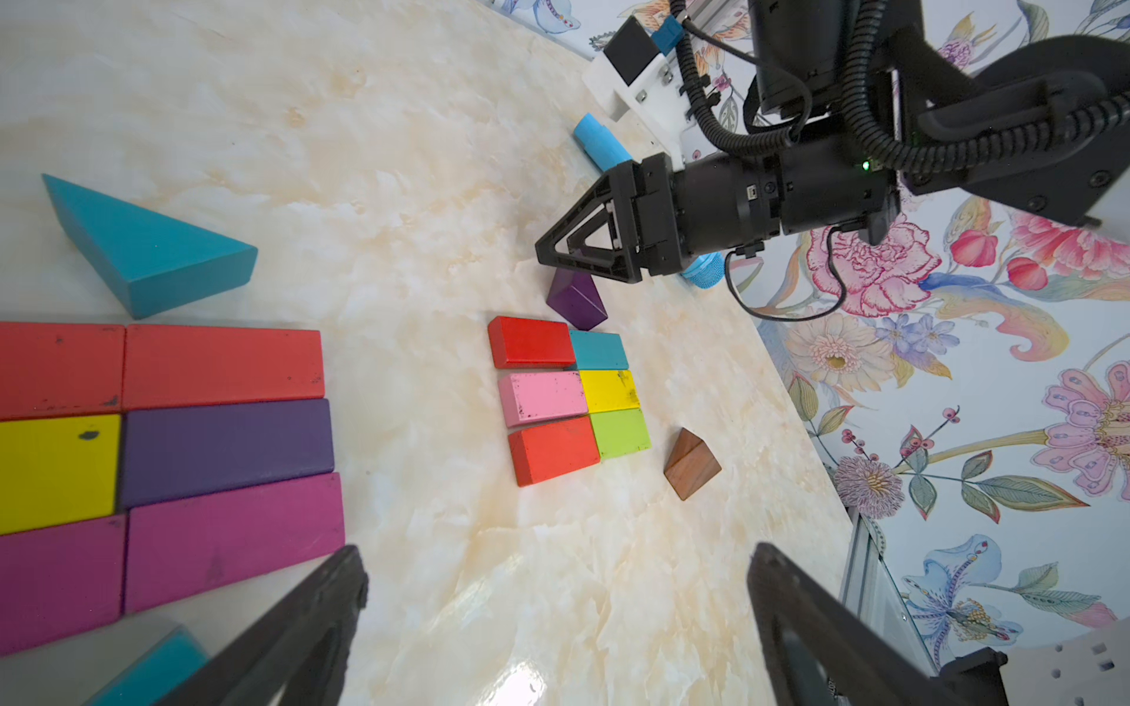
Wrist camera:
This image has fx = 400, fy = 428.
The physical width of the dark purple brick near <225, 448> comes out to 2.9 cm.
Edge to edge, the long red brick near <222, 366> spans 2.8 cm.
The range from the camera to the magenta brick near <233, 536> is 13.7 cm.
